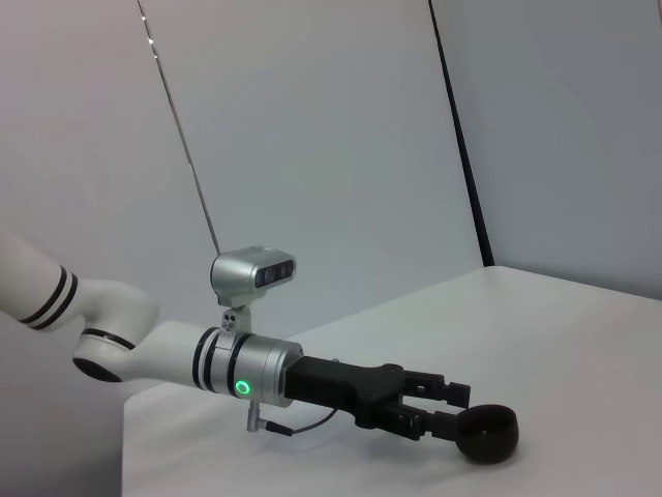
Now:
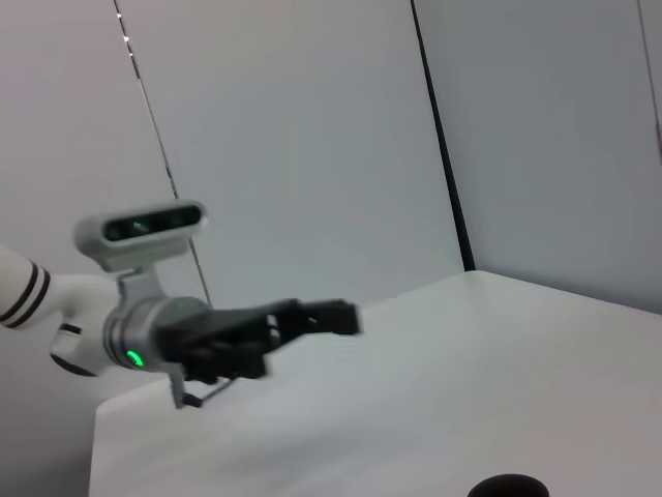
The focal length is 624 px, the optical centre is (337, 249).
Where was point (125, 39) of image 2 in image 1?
[150, 42]
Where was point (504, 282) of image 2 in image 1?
[524, 276]
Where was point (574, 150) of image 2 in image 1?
[595, 143]
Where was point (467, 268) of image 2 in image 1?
[486, 264]
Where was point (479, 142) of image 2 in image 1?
[497, 137]
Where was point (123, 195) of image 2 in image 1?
[148, 194]
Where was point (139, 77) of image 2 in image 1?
[163, 78]
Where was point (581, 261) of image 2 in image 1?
[603, 254]
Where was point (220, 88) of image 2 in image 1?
[242, 88]
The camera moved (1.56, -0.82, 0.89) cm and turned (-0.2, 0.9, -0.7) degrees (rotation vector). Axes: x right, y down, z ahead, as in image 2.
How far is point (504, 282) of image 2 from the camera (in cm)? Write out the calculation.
In image 1: (524, 276)
Lens distortion: small
Corrected for the turn = (524, 276) rotated by (0.2, -0.9, 0.7) degrees = (513, 276)
Parallax in x = 513 − 504 = 9 px, too small to triangulate
Depth by eye ≈ 90.8 cm
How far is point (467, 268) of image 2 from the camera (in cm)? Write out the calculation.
In image 1: (486, 264)
Lens distortion: small
Corrected for the turn = (486, 264) rotated by (0.2, -0.9, 0.7) degrees = (475, 264)
Parallax in x = 475 − 467 = 8 px, too small to triangulate
Depth by eye ≈ 100.6 cm
